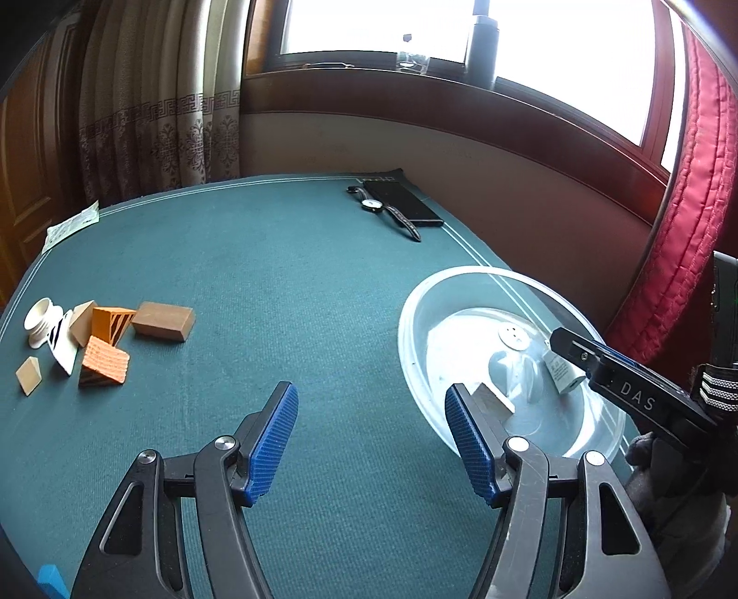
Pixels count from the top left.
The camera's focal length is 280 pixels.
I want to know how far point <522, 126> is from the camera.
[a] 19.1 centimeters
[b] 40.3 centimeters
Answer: [b] 40.3 centimeters
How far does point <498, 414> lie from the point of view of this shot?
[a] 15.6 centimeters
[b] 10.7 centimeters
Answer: [a] 15.6 centimeters
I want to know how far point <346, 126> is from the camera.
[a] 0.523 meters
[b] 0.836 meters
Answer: [a] 0.523 meters
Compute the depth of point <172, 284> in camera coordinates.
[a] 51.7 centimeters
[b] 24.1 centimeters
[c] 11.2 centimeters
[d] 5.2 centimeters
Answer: [b] 24.1 centimeters
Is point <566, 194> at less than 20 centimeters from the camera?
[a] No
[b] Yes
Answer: [a] No
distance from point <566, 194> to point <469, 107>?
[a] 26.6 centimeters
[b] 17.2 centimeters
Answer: [a] 26.6 centimeters
